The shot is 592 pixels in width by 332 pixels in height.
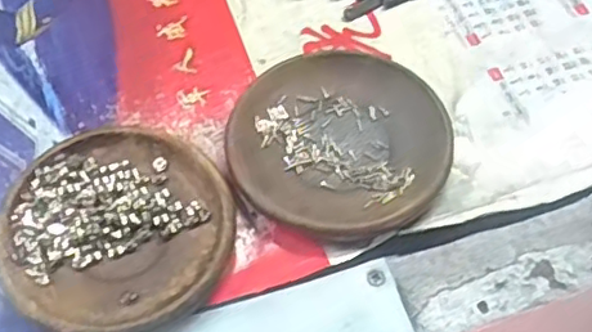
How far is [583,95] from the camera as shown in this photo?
1.324 ft

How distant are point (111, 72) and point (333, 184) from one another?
0.491 ft

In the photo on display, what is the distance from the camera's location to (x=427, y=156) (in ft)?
1.213

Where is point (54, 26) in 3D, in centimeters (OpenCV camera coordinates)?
(-14.8, -8.5, 44.1)

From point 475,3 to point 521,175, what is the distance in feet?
0.411

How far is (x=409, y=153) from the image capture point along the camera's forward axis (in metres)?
0.375

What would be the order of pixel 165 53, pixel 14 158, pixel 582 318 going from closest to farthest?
pixel 582 318
pixel 14 158
pixel 165 53

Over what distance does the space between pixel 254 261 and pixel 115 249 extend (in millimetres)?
68

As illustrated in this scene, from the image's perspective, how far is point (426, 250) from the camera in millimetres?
357

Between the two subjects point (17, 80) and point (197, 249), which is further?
point (17, 80)

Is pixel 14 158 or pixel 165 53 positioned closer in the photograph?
pixel 14 158

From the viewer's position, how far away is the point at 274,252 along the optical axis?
0.353 metres

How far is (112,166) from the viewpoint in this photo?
372mm

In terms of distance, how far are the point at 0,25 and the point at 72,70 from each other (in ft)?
0.203

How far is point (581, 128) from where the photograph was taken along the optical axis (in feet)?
1.290

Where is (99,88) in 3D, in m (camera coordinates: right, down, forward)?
(-0.113, -0.045, 0.414)

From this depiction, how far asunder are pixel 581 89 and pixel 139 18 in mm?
262

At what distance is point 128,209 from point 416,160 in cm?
14.8

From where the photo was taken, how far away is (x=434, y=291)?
347 mm

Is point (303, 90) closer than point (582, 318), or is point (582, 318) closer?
point (582, 318)

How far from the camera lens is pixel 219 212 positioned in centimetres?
35.2

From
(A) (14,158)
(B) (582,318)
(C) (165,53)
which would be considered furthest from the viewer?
(C) (165,53)

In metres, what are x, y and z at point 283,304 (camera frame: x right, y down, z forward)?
(-0.006, 0.065, 0.338)
